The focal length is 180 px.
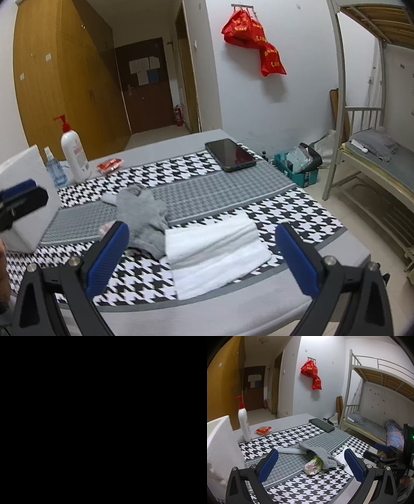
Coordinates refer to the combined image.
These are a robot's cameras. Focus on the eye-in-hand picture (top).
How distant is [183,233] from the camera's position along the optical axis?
8.24 inches

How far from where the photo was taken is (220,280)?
0.545ft

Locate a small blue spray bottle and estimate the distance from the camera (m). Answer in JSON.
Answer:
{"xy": [54, 169], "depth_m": 0.398}

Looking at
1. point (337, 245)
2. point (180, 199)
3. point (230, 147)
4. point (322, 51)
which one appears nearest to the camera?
point (337, 245)

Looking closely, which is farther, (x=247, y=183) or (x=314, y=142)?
(x=314, y=142)

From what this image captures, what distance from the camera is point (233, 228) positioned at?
21.3 cm

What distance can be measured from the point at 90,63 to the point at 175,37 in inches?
59.10

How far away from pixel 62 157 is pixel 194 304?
171.3cm

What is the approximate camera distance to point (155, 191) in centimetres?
33.6

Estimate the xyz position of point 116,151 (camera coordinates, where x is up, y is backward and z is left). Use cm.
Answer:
(25.4, -241.3, 134.9)

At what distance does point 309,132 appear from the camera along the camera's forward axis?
5.469ft

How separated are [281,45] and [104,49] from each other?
2657 mm

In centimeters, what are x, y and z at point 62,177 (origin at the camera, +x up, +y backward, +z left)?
(-2.5, -42.4, 45.2)

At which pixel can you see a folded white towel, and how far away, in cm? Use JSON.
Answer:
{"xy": [216, 247], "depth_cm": 19.4}

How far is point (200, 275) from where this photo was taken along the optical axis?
0.570ft

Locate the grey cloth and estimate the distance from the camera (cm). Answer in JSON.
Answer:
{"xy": [143, 216], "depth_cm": 22.2}

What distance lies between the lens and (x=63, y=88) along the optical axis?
1.024 meters

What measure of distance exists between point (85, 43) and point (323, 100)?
2853 mm

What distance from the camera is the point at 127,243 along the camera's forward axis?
0.327 feet

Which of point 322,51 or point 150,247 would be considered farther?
point 322,51
